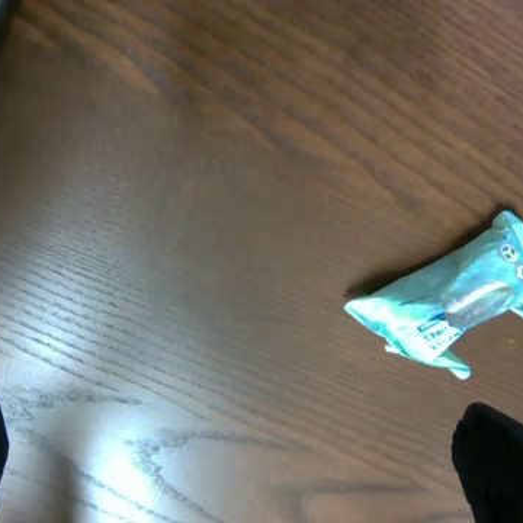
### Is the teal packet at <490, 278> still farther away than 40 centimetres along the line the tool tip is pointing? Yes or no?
No.

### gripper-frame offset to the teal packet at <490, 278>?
Right by 15.8 centimetres, then down by 6.0 centimetres, then forward by 17.8 centimetres.

